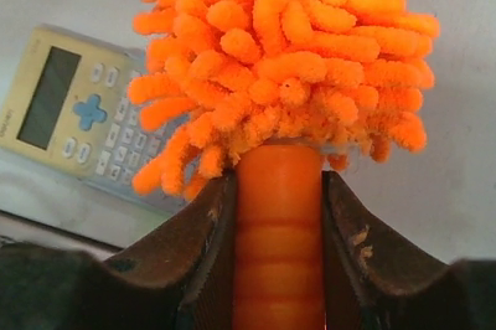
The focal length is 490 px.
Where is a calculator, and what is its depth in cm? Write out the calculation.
Pixel: (68, 117)
Endpoints: (83, 181), (135, 51)
Apparent span = √((135 − 83)² + (181 − 51)²) = 140 px
Real span ≈ 8.1 cm
Depth = focal length × real span ÷ apparent span = 490 × 8.1 ÷ 140 = 28.4 cm
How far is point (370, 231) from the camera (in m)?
0.095
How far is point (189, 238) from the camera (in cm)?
9.0
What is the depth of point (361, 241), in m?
0.090
